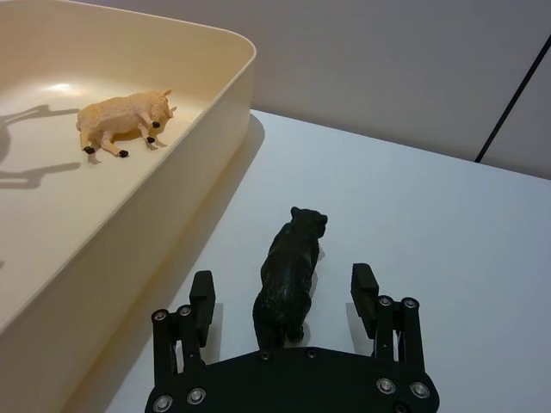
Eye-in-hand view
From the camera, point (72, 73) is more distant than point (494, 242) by 0.101 meters.
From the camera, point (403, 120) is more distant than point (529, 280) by 0.094 meters.
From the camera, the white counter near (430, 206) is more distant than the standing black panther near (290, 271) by 0.110 meters.
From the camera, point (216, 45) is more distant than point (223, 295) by 0.094 meters.
